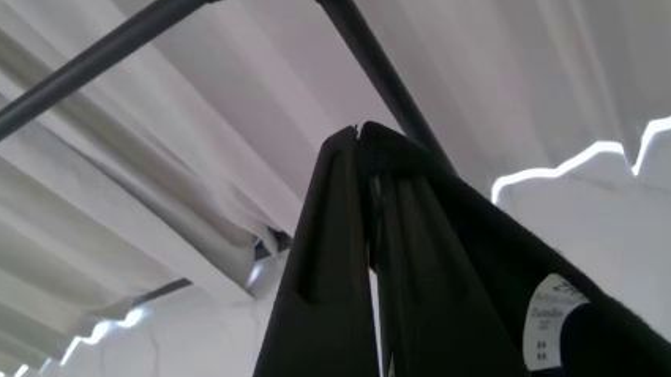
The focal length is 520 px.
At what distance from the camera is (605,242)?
1.254 m

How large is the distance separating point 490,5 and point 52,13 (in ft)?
3.078

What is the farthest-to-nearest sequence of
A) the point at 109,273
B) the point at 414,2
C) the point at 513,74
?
1. the point at 109,273
2. the point at 513,74
3. the point at 414,2

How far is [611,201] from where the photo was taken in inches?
51.12

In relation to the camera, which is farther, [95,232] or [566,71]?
[95,232]

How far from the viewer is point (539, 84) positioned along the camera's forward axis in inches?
48.67

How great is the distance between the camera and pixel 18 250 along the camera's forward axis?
5.523 feet

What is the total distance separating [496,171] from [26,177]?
4.445 feet

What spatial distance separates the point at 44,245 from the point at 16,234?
0.095 metres

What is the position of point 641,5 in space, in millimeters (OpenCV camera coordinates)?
(657, -393, 1090)

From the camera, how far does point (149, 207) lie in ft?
4.931

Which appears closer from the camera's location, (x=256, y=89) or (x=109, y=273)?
(x=256, y=89)

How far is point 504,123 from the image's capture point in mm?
1334

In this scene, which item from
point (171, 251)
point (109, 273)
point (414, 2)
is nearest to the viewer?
point (414, 2)

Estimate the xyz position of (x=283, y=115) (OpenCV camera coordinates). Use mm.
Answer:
(-133, -188, 1310)

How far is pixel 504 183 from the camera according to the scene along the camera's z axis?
1482 millimetres

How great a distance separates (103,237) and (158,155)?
44.0cm

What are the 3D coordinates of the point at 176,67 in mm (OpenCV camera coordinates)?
(-364, -279, 1150)

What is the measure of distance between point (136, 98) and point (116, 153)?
8.73 inches

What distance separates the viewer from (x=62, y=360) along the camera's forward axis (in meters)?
2.064

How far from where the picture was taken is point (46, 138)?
50.66 inches

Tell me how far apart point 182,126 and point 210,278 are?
23.35 inches

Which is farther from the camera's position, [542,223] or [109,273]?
[109,273]
